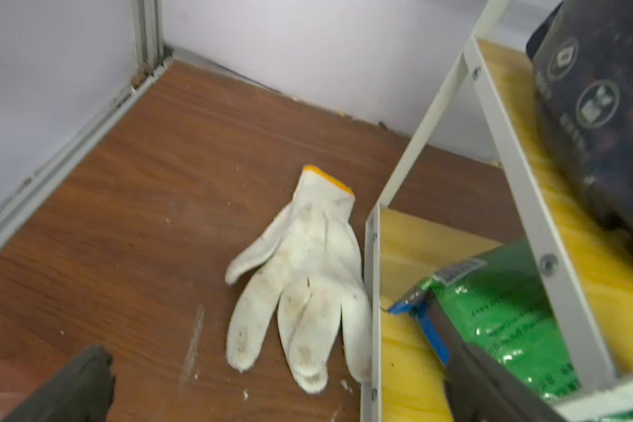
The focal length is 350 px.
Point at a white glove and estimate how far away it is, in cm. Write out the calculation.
Location: (306, 249)
Edges: (298, 182), (298, 383)
Apparent size = 383 - 182 = 201 px
Actual size: about 17.7 cm
Distance from the camera = focal length * actual size / apparent size = 350 * 17.7 / 201 = 30.8 cm
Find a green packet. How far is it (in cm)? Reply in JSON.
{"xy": [488, 292], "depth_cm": 23.2}
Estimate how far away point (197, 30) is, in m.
0.522
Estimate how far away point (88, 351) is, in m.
0.089
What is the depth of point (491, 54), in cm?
22.1
